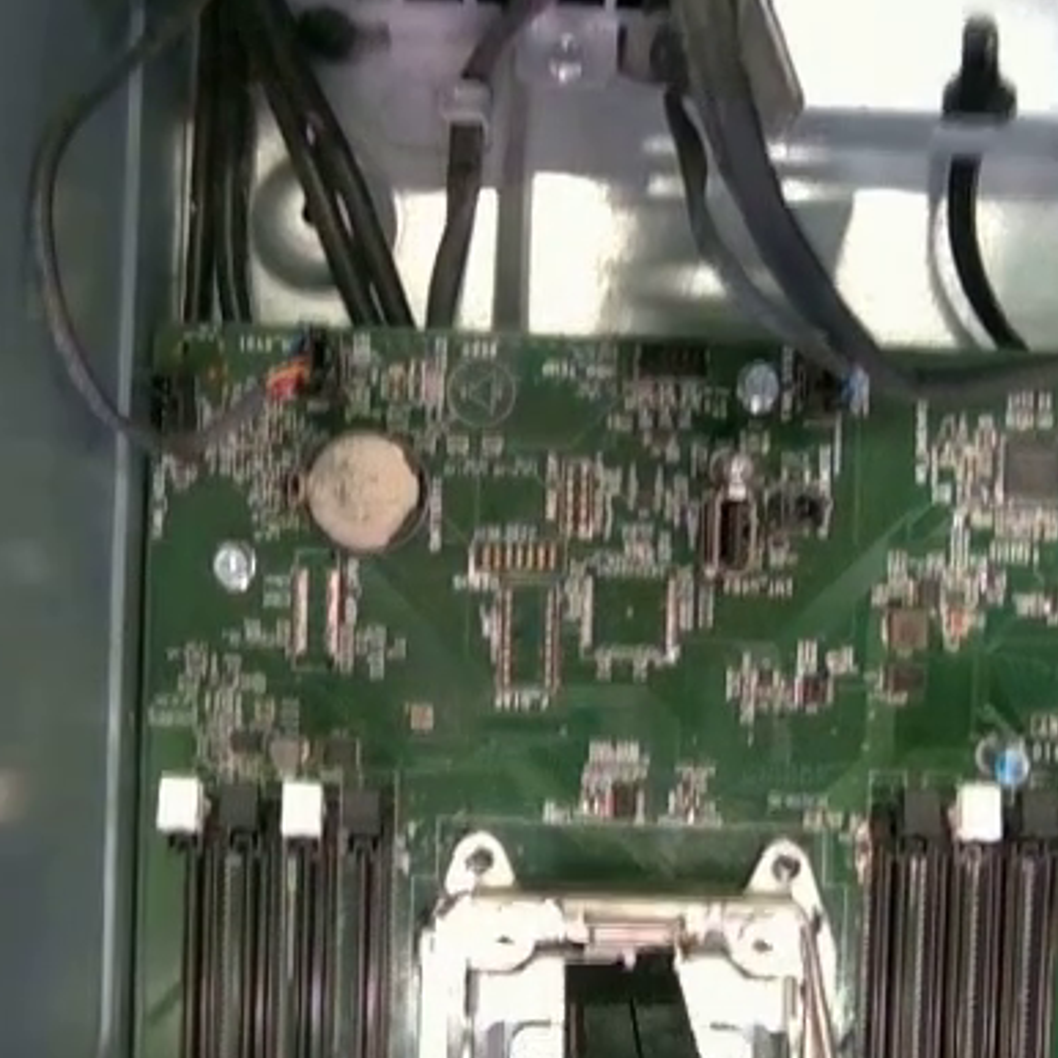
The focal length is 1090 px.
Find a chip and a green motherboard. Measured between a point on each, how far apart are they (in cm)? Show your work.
Chip: pixel (1034, 459), depth ≈ 20.0 cm
Green motherboard: pixel (642, 615), depth ≈ 19.9 cm
Gap across the image ≈ 7.8 cm
Depth gap = 20.0 - 19.9 = 0.1 cm
Total distance = √(gap across the image² + depth gap²) = √(7.8² + 0.1²) = 7.8 cm
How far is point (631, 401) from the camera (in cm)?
19.9
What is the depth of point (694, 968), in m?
0.191
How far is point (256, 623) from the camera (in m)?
0.198
